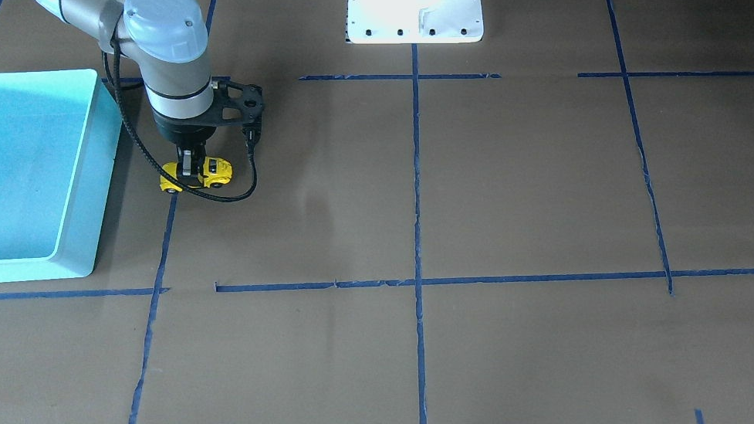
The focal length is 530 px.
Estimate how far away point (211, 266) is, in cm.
82.8
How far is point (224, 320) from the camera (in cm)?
79.8
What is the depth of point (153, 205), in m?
0.869
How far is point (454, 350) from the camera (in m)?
0.794
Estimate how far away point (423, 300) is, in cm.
82.0
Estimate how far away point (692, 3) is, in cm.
110.8
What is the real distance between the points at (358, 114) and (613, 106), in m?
0.469
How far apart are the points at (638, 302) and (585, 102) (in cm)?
38.2
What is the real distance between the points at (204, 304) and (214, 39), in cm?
51.6
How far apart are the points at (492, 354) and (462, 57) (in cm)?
55.8
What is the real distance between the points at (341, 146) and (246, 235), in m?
0.217
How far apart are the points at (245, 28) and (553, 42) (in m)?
0.597
